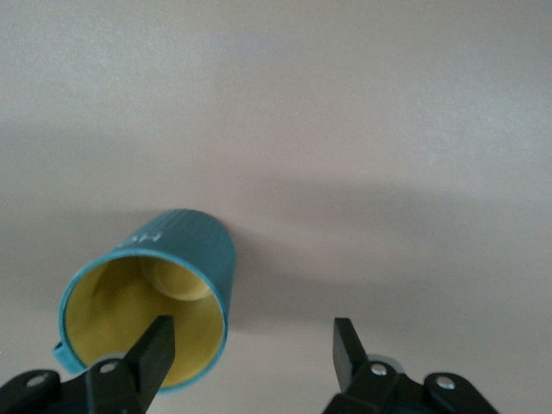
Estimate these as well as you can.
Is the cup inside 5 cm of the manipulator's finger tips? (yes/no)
no
